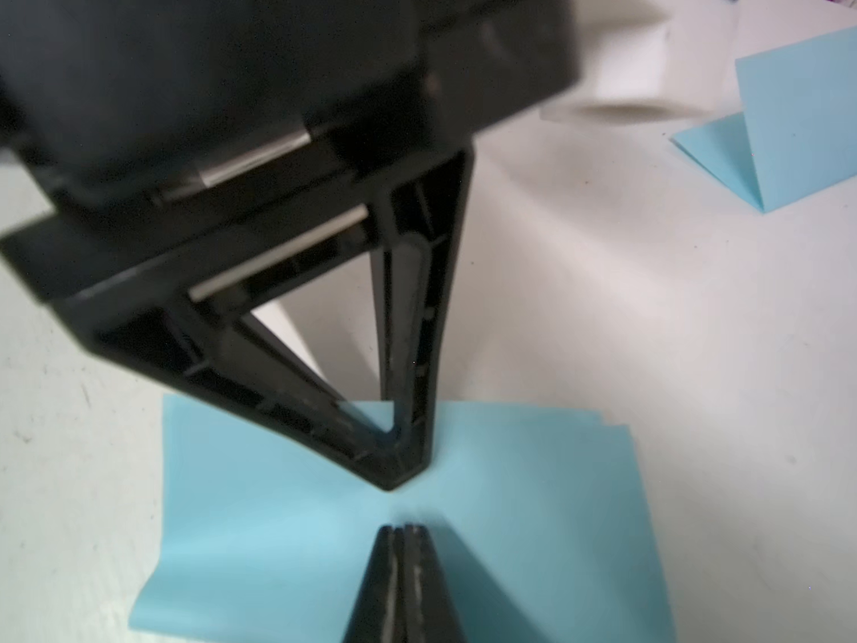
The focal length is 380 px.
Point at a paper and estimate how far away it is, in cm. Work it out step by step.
Position in the image: (831, 113)
Opposite edges: (779, 49), (818, 189)
Apparent span = √((818 − 779)² + (189 − 49)²) = 145 px
Actual span ≈ 6.2 cm
Distance = focal length × actual span ÷ apparent span = 380 × 6.2 ÷ 145 = 16.2 cm
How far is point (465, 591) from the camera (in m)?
0.096
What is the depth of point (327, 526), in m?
0.103
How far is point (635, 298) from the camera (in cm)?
14.5
